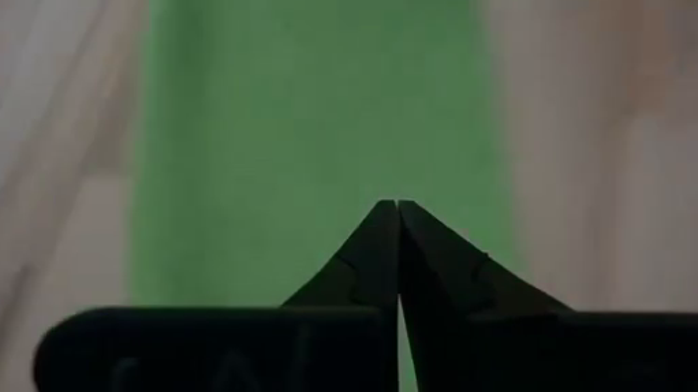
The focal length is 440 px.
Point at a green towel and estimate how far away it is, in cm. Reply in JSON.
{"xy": [318, 97], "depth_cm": 23.6}
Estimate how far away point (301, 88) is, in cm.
23.7
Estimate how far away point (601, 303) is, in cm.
21.8
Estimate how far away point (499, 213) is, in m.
0.226
